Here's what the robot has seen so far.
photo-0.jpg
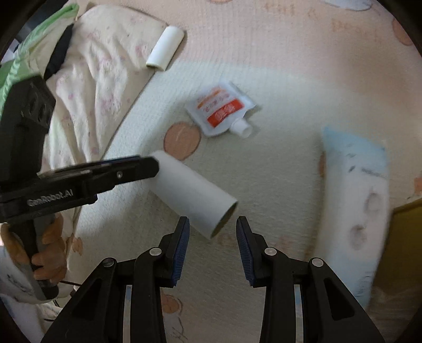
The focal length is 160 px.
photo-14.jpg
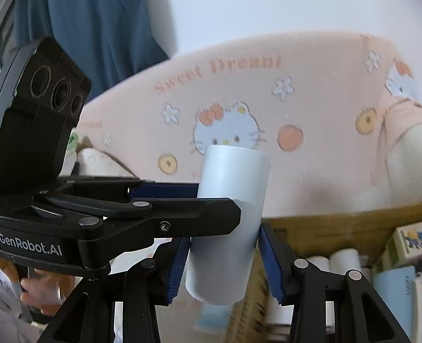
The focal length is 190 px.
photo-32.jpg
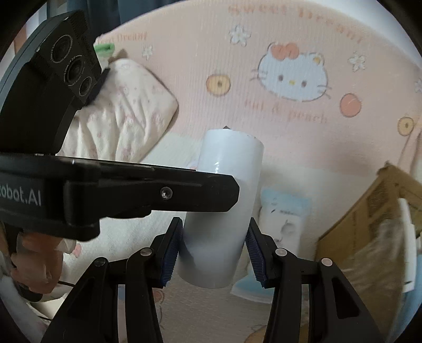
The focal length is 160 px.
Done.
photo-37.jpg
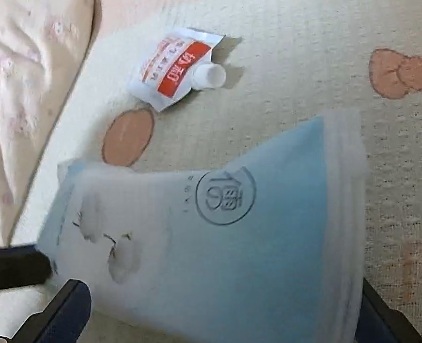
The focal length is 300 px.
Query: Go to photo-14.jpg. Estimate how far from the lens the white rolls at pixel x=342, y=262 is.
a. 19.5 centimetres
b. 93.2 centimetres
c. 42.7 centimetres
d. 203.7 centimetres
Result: a. 19.5 centimetres
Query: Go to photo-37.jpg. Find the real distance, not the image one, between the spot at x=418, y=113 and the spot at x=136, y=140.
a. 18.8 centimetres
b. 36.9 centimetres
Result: a. 18.8 centimetres
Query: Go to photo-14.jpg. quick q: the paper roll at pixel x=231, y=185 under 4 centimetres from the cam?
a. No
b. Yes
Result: a. No
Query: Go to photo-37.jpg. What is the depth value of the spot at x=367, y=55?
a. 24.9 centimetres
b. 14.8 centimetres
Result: b. 14.8 centimetres
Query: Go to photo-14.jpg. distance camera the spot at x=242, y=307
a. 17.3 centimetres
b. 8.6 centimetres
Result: a. 17.3 centimetres
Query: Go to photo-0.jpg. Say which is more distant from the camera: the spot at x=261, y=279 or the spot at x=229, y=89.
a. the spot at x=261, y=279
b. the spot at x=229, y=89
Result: b. the spot at x=229, y=89
